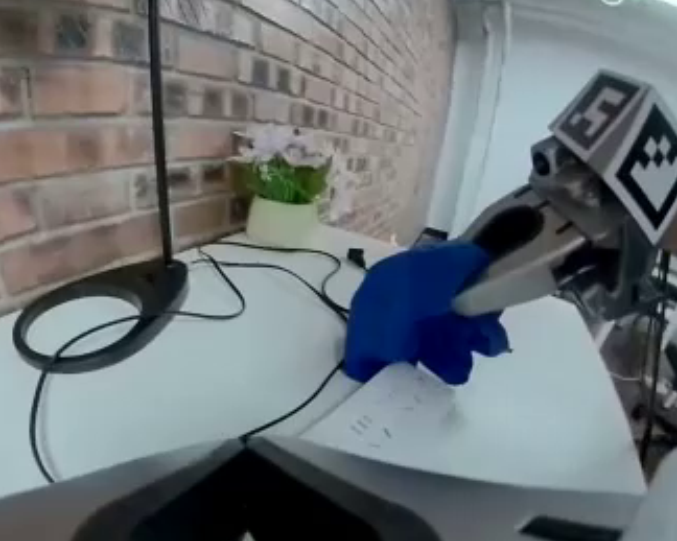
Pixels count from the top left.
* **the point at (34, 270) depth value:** 22.9 centimeters
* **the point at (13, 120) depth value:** 17.1 centimeters
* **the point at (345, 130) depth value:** 88.3 centimeters
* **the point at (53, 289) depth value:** 25.5 centimeters
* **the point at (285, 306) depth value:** 35.3 centimeters
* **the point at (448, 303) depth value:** 22.8 centimeters
